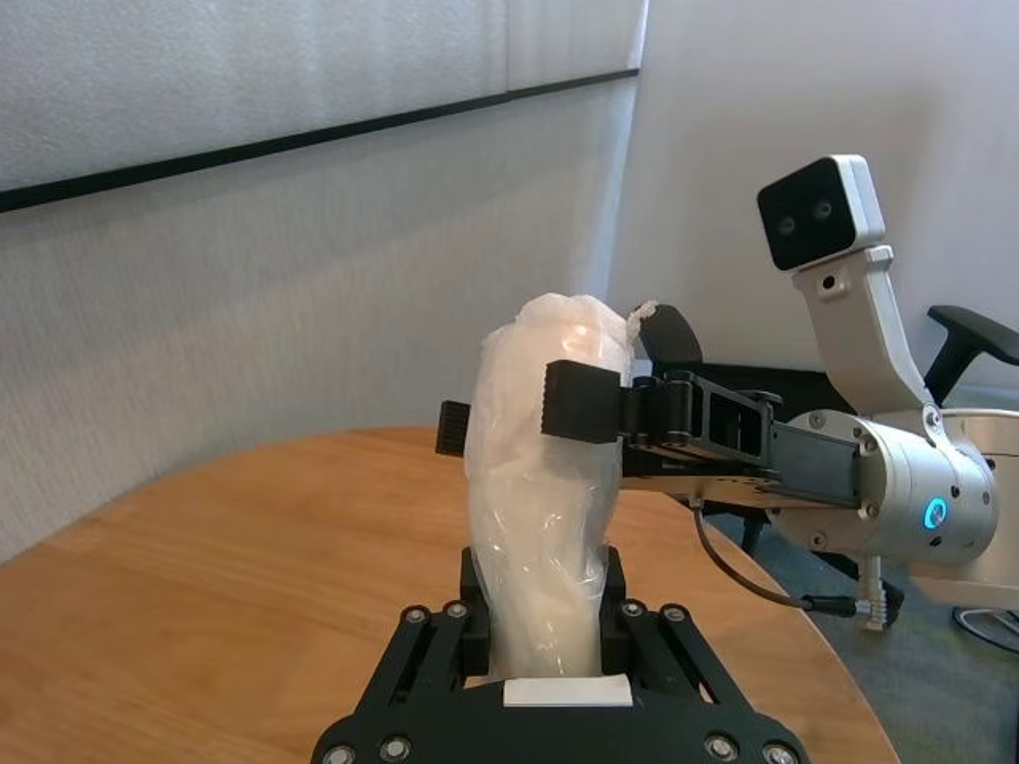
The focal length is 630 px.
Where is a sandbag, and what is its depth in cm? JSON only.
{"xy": [548, 495], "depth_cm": 15.2}
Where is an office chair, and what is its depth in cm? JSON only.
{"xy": [975, 335], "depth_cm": 92.5}
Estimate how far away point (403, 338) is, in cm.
78.1
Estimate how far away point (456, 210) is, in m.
0.796
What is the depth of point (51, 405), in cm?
44.6
